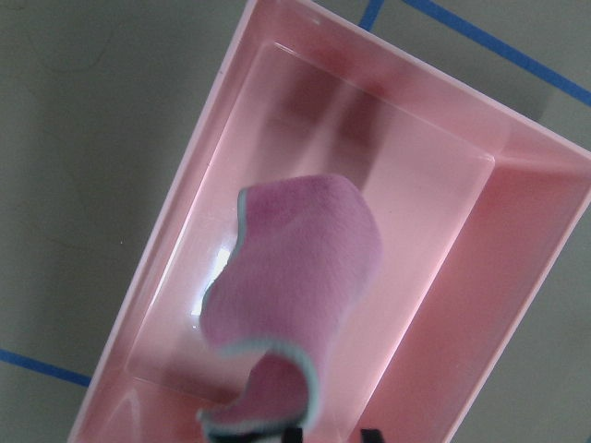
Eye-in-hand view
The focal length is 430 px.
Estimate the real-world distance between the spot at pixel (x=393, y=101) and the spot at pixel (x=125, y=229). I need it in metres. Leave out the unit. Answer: 0.237
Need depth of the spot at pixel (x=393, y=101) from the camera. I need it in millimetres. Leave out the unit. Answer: 336
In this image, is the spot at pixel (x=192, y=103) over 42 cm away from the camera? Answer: nope
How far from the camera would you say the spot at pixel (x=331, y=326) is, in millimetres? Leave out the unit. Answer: 180
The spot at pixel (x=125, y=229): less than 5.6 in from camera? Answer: nope
